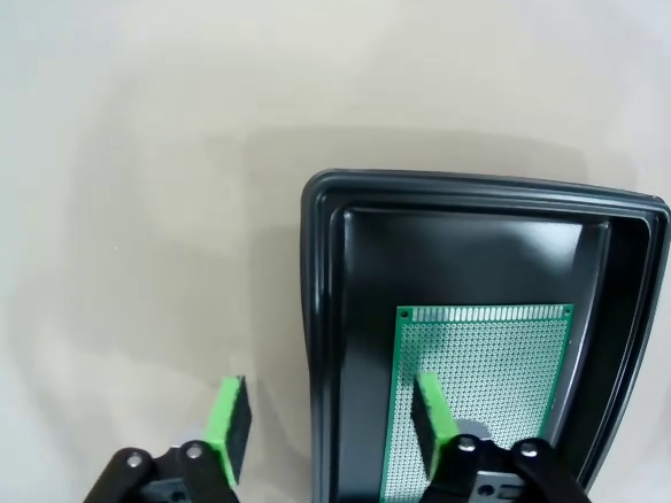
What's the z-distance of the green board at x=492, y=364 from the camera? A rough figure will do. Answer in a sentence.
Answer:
Looking through the camera, the green board at x=492, y=364 is about 17cm away.
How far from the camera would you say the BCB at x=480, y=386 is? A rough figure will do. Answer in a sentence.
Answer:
The z-distance from the camera to the BCB at x=480, y=386 is 17cm.
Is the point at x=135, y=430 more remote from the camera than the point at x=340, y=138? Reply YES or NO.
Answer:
YES
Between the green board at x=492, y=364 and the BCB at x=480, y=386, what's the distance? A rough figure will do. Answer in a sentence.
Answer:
The BCB at x=480, y=386 lies at a distance from the green board at x=492, y=364 of about 1cm.
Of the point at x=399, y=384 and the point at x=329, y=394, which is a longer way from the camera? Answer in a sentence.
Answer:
Measured from the camera, the farther of the point at x=399, y=384 and the point at x=329, y=394 is the point at x=399, y=384.
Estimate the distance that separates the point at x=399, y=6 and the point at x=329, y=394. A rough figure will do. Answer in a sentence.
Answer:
The estimated distance from the point at x=329, y=394 to the point at x=399, y=6 is 14cm.
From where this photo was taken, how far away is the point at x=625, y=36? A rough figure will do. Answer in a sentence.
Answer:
Measured from the camera, the point at x=625, y=36 is 14cm away.
